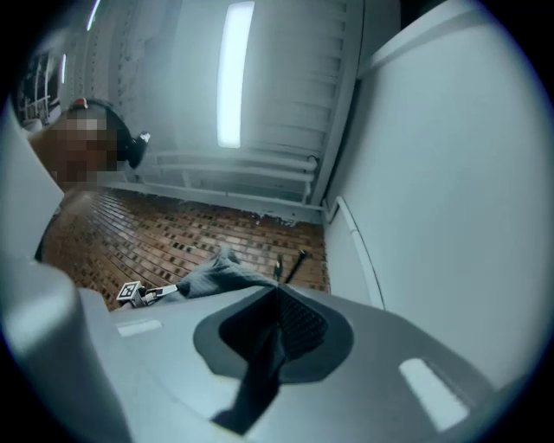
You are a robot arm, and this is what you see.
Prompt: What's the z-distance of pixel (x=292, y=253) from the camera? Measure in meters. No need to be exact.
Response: Around 0.93 m.

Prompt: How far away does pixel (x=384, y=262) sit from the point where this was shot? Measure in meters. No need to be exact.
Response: Around 0.37 m.

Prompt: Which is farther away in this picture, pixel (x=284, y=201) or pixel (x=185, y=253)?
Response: Pixel (x=284, y=201).

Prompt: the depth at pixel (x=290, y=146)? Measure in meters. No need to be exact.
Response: Around 1.22 m.

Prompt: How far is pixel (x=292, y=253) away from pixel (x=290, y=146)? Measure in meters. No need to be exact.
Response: Around 1.03 m.

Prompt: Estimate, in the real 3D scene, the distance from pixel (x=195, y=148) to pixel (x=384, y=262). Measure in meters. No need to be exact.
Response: Around 2.01 m.

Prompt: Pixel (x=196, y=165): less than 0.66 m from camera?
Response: No.

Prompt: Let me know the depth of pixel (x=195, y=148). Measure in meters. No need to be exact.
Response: Around 1.34 m.

